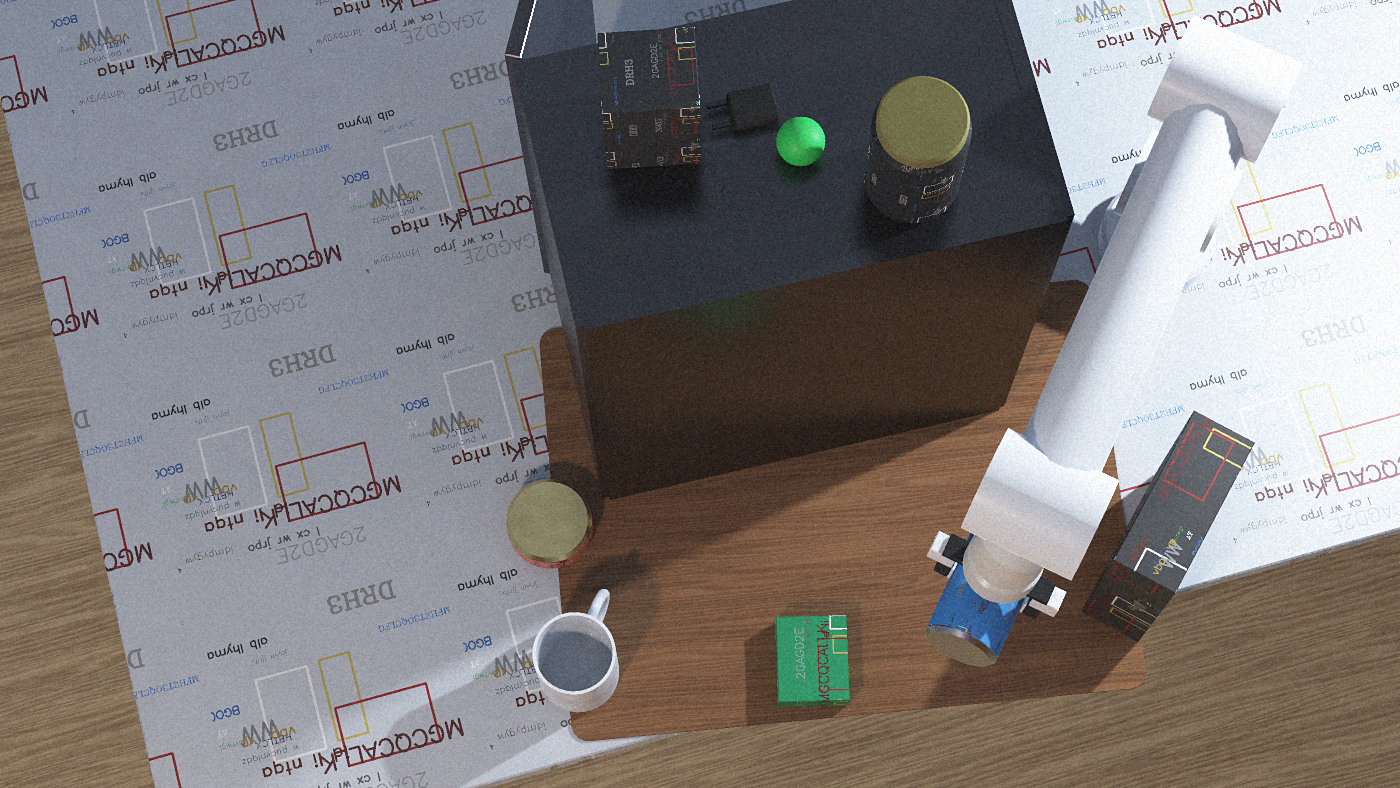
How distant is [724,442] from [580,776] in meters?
1.050

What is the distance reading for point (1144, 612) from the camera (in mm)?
2583

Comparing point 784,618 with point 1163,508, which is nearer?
point 1163,508

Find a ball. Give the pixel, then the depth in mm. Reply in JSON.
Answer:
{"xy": [800, 141], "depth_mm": 2201}

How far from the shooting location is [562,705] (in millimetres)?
2652

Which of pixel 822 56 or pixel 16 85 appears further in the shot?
pixel 16 85

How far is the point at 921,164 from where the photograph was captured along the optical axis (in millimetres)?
2097

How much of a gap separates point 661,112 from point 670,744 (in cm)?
159.4

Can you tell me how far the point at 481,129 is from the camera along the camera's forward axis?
9.349ft

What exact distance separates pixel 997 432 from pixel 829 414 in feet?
0.723

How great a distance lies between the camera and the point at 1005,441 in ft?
7.037

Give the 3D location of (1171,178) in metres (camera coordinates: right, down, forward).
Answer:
(0.377, -0.172, 2.186)

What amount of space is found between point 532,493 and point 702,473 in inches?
6.71

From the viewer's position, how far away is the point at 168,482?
274.4 cm

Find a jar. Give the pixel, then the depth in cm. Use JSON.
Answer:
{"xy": [917, 149], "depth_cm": 209.5}

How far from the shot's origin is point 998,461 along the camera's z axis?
83.98 inches

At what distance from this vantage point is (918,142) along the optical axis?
2.097 meters

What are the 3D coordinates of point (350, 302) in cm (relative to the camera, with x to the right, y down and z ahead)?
(-35.8, -9.4, 279.7)

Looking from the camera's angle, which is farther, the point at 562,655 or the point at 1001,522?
the point at 562,655
